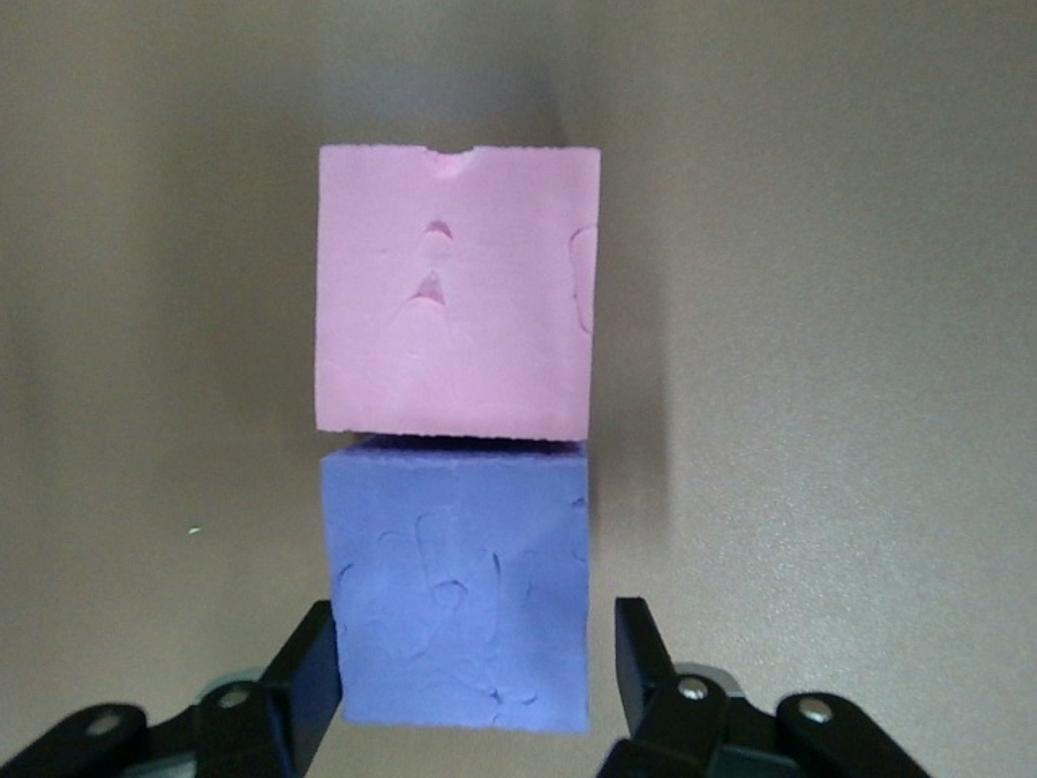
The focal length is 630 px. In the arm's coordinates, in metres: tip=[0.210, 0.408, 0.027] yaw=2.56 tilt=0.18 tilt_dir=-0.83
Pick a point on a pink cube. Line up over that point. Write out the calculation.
Pink cube: pixel (457, 290)
Going straight down, the gripper lands at: (481, 619)
Gap right in the picture ≈ 0.001 m
Gap up in the picture ≈ 0.083 m
Picture right, in the arm's axes = (cos(yaw), sin(yaw)) = (cos(2.56), sin(2.56)) = (-0.836, 0.549)
Picture up, in the arm's axes = (-sin(yaw), cos(yaw)) = (-0.549, -0.836)
Move = gap right × picture right + gap up × picture up = 0.001 × (-0.836, 0.549) + 0.083 × (-0.549, -0.836) = (-0.046, -0.069) m
Target = tip + move = (0.210, 0.408) + (-0.046, -0.069) = (0.164, 0.339) m
Length of the move = √((-0.046)² + (-0.069)²) = 0.083 m
Lined up already (within 0.02 m)? 0.083 ≥ 0.02, so no
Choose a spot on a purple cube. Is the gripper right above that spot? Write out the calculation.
Purple cube: pixel (454, 615)
Going straight down, the gripper lands at: (481, 619)
Gap right in the picture ≈ 0.000 m
Gap up in the picture ≈ 0.012 m
Picture right, in the arm's axes = (cos(yaw), sin(yaw)) = (cos(2.56), sin(2.56)) = (-0.836, 0.549)
Picture up, in the arm's axes = (-sin(yaw), cos(yaw)) = (-0.549, -0.836)
Move = gap right × picture right + gap up × picture up = 0.000 × (-0.836, 0.549) + 0.012 × (-0.549, -0.836) = (-0.007, -0.010) m
Target = tip + move = (0.210, 0.408) + (-0.007, -0.010) = (0.203, 0.398) m
Length of the move = √((-0.007)² + (-0.010)²) = 0.012 m
Lined up (within 0.02 m)? 0.012 < 0.02, so yes
